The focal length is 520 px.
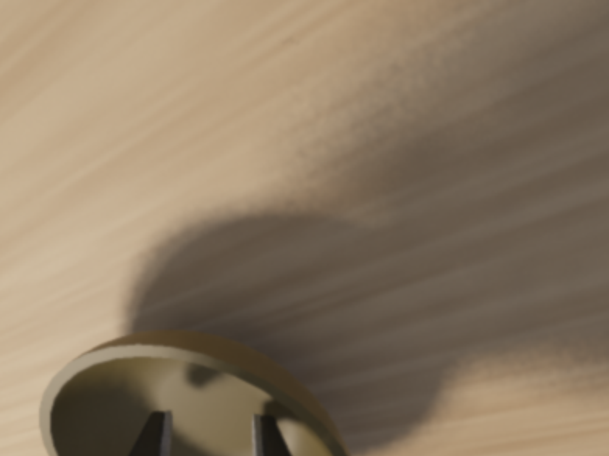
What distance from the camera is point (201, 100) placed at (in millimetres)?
103

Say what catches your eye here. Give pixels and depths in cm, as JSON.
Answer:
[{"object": "bowl", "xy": [204, 439], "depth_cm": 14.4}]

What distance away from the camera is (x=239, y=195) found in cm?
11.2

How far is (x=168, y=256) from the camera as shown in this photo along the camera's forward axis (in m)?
0.121

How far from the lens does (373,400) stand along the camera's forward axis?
0.134 metres

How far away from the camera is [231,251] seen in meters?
0.118

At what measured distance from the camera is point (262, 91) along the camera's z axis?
101 mm
